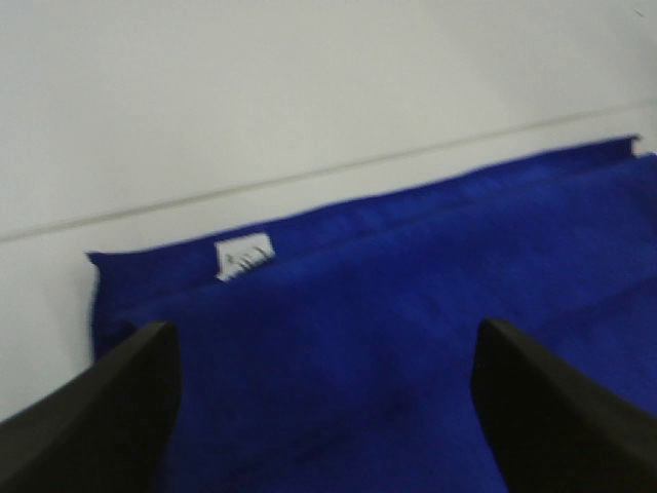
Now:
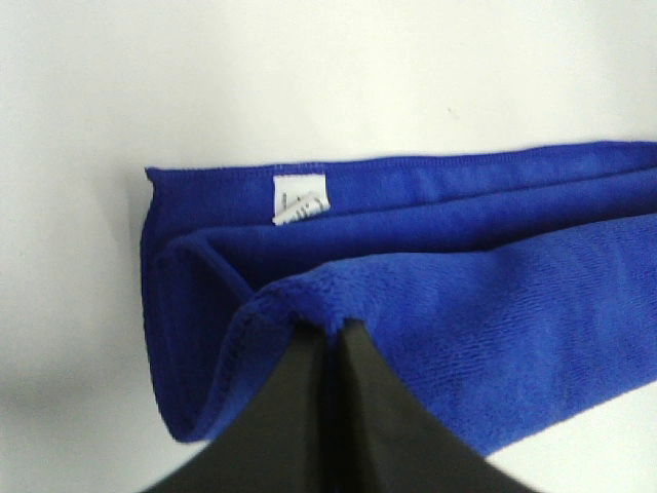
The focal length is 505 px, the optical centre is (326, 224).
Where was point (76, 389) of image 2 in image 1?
out of view
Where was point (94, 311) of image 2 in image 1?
out of view
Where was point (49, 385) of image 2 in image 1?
out of view
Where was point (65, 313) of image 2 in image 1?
out of view
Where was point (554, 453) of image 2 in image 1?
out of view
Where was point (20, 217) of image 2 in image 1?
out of view
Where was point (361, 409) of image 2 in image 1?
on the gripper
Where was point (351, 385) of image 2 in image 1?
on the gripper
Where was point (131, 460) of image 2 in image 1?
out of view
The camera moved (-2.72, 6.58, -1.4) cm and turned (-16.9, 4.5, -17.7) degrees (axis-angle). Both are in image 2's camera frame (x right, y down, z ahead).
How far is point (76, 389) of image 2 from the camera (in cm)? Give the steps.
Same point in image 1: out of view, so can't triangulate
Depth by eye ≈ 18.5 cm
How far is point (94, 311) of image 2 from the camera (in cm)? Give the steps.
Same point in image 1: out of view, so can't triangulate
Depth by eye ≈ 19.1 cm
